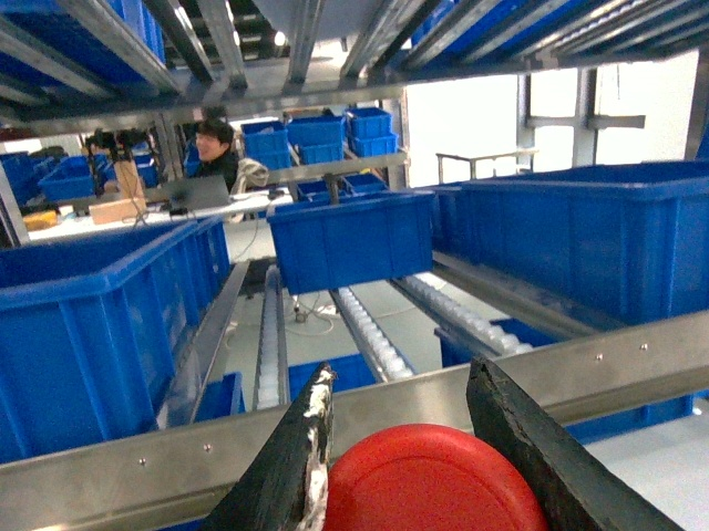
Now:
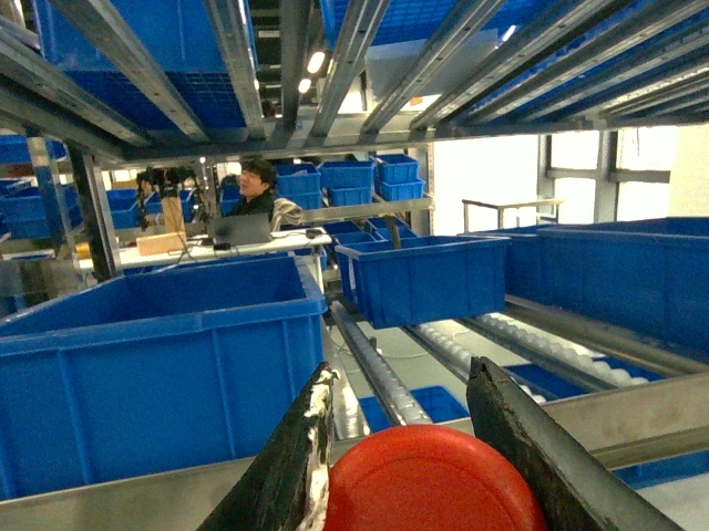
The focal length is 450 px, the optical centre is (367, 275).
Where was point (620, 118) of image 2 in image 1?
[573, 57]
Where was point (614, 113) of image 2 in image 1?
[565, 51]
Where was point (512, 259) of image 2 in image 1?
[445, 215]
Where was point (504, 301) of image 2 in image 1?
[431, 260]
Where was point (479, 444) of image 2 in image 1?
on the gripper
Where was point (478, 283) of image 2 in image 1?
[401, 242]
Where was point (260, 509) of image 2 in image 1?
on the gripper
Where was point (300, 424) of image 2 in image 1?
on the gripper
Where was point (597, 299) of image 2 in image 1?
[516, 255]
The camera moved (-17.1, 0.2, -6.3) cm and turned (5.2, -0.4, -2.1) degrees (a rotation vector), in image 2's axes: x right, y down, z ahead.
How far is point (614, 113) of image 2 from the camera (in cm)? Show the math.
In image 1: (565, 51)
Lens distortion: small
Without the rotation = (565, 51) rotated by (-5.2, 0.4, 2.1) degrees = (568, 106)
Shift in x = 568 − 614 = -46 px
Pixels from centre = 568 − 367 = 201 px
Depth = (focal length × move right − pixels from centre × move ahead) / shift = (450 × (-17.1) − 201 × (-6.3)) / (-46) = (-7695 − (-1266.3)) / (-46) = -6428.7 / (-46) = 139.8 cm
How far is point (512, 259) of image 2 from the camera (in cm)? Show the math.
In image 1: (445, 215)
Lens distortion: small
Without the rotation = (445, 215) rotated by (-5.2, 0.4, 2.1) degrees = (449, 259)
Shift in x = 449 − 512 = -63 px
Pixels from centre = 449 − 367 = 82 px
Depth = (focal length × move right − pixels from centre × move ahead) / shift = (450 × (-17.1) − 82 × (-6.3)) / (-63) = (-7695 − (-516.6)) / (-63) = -7178.4 / (-63) = 113.9 cm
